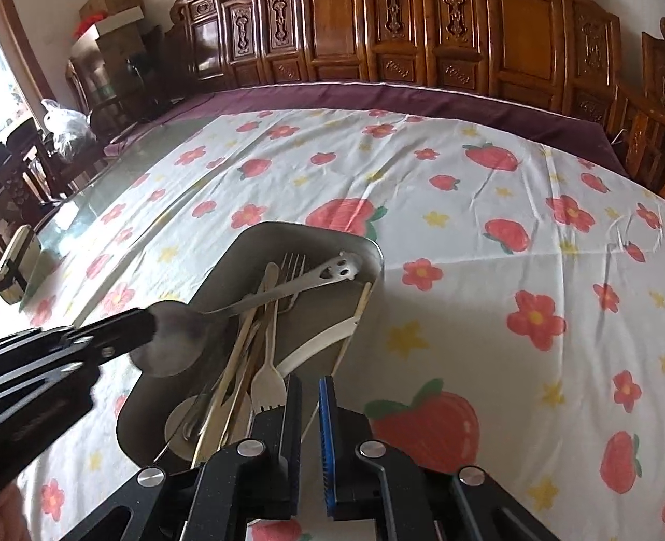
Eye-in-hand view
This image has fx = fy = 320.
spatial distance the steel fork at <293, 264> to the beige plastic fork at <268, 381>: 11.3 centimetres
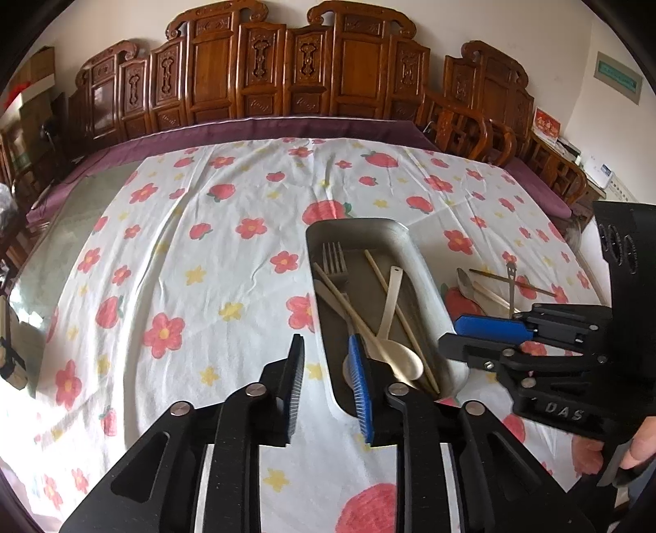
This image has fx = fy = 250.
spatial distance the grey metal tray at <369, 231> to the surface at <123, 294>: 33.7 centimetres
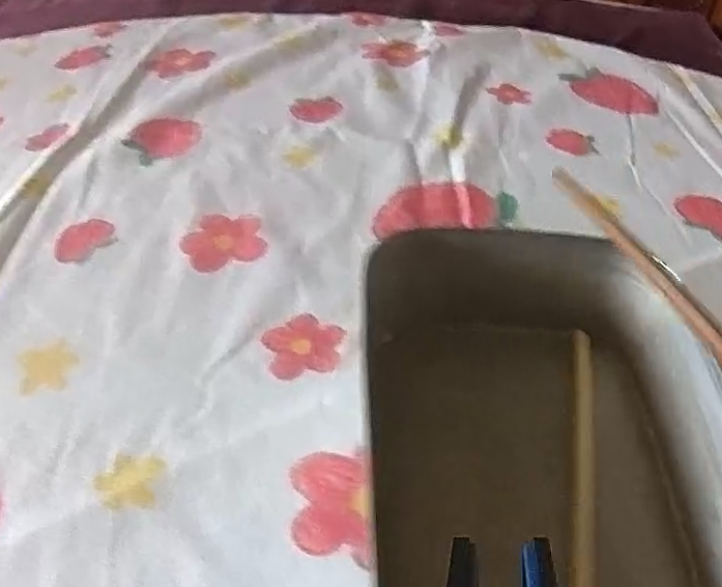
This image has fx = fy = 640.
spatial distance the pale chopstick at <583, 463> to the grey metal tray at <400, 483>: 7.1 centimetres
